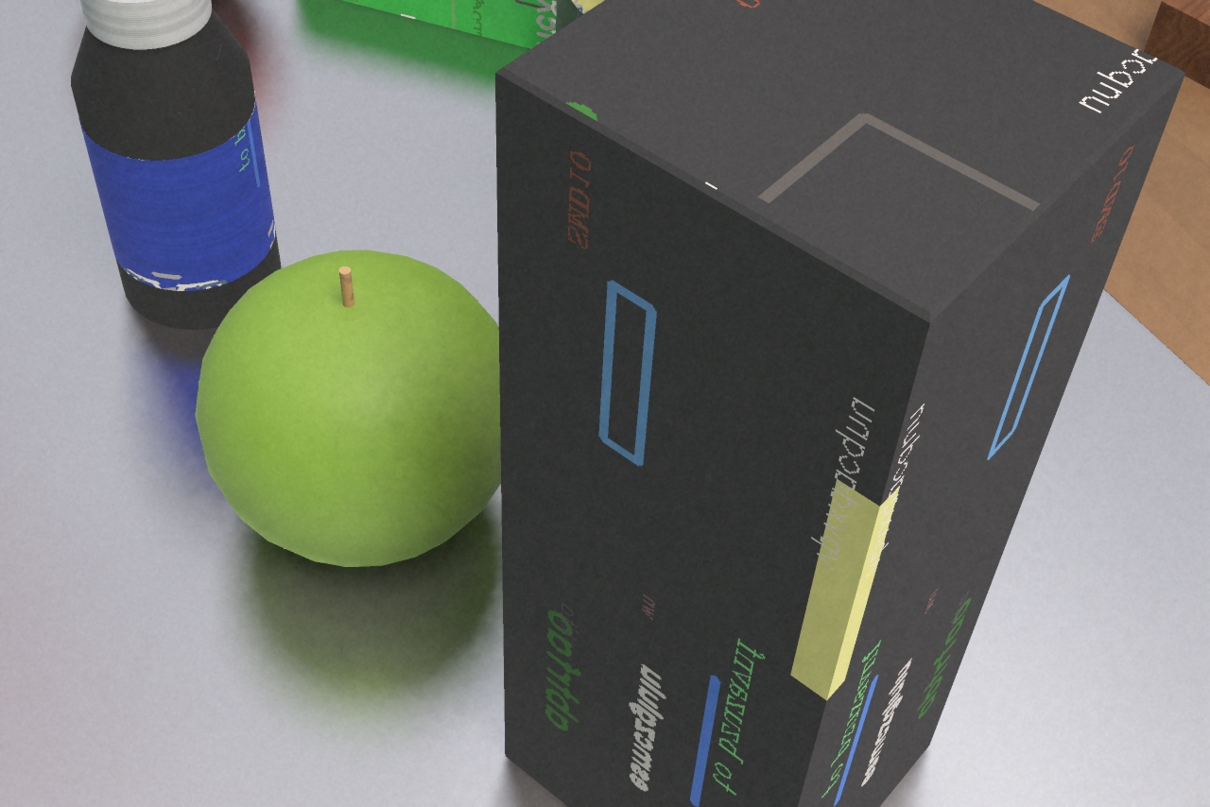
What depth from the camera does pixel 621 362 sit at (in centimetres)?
23.8

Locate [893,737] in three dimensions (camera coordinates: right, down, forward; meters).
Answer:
(0.058, 0.067, 0.322)

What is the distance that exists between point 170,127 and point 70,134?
12.0 cm

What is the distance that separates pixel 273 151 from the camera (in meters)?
0.492

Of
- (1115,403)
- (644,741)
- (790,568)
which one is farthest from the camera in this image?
(1115,403)

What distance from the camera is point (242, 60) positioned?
403 mm

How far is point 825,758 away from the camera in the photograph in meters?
0.278

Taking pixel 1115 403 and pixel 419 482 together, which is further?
pixel 1115 403

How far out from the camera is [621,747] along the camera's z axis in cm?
31.6

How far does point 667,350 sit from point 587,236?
0.020 m

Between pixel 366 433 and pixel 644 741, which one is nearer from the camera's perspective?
pixel 644 741

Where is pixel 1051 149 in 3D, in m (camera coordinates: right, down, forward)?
(0.058, -0.033, 0.211)

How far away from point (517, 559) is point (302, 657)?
98 millimetres

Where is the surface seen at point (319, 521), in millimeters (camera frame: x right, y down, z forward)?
(-62, 26, 352)

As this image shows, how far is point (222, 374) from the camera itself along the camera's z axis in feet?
1.165

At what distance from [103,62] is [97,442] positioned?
9.6cm

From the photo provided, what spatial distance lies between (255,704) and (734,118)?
210 millimetres

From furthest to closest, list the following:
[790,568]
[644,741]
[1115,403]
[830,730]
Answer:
[1115,403], [644,741], [830,730], [790,568]

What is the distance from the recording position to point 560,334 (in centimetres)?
24.5

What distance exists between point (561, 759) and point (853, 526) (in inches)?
5.35

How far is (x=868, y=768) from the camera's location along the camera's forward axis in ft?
1.041

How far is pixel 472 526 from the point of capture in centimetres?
40.1

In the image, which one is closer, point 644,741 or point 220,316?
point 644,741
